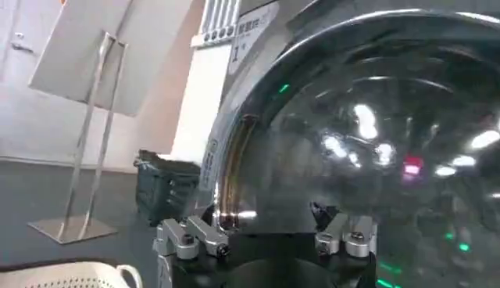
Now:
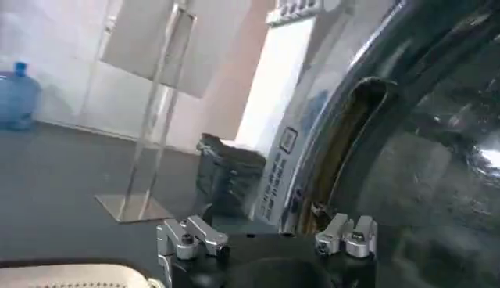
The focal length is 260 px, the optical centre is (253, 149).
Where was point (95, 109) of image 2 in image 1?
[5, 134]
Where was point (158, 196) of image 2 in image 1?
[98, 215]
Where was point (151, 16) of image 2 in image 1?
[82, 44]
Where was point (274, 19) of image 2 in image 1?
[198, 44]
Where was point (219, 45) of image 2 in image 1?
[149, 68]
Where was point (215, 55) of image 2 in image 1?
[146, 77]
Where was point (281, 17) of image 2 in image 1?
[204, 42]
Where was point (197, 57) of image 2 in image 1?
[129, 80]
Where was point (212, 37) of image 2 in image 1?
[142, 62]
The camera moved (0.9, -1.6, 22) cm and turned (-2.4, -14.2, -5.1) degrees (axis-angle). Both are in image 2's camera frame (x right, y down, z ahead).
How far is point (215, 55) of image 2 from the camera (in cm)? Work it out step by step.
Match in image 1: (146, 77)
Lens distortion: small
With the camera's turn undone = (146, 77) rotated by (2.4, 14.2, 5.1) degrees = (222, 64)
Shift in y = 64 - 55 = 9 px, too small to triangulate
Estimated depth ~ 151.2 cm
